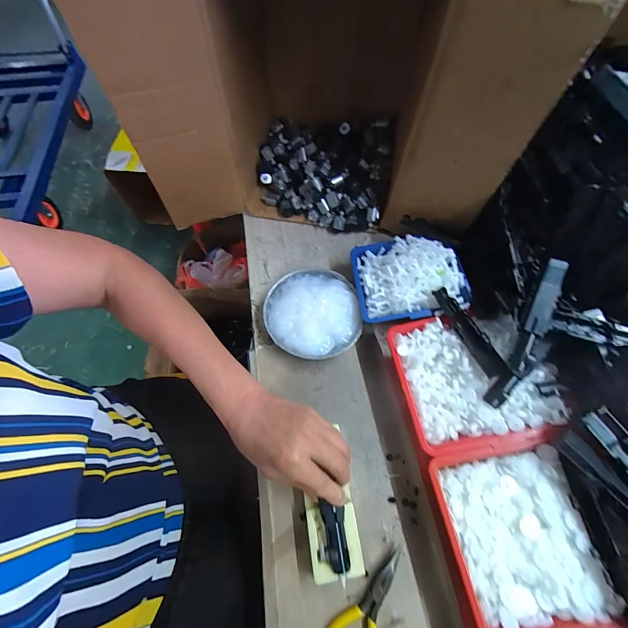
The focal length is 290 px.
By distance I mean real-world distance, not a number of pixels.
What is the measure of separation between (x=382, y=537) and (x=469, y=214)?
39.9cm

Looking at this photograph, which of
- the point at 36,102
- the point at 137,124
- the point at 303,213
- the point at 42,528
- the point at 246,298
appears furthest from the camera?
the point at 36,102

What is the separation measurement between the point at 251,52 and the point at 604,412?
0.592 meters

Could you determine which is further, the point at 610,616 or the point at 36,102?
the point at 36,102

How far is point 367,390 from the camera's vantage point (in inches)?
15.27

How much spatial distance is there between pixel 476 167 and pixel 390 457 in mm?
357

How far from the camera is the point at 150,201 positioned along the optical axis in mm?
1217

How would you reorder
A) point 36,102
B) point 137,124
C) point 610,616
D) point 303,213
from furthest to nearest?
point 36,102, point 303,213, point 137,124, point 610,616

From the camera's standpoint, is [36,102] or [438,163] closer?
[438,163]

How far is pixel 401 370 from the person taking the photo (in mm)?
338

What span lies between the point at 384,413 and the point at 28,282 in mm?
380

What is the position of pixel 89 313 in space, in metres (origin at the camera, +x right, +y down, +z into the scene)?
(-0.871, -0.001, 1.126)

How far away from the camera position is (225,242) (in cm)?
101.3

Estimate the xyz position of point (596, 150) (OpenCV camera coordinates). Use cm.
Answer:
(28.5, -16.6, 29.3)

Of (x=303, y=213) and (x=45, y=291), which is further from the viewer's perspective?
(x=303, y=213)

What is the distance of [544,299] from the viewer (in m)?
0.287

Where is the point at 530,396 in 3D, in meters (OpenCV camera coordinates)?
(0.225, 0.085, 0.301)

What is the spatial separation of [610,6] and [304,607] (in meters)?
0.562

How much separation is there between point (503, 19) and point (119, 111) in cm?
38.6

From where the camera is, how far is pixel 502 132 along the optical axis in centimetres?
30.7

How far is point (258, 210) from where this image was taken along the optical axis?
1.644 feet

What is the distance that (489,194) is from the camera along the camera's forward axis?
0.356m

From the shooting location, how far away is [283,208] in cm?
49.4
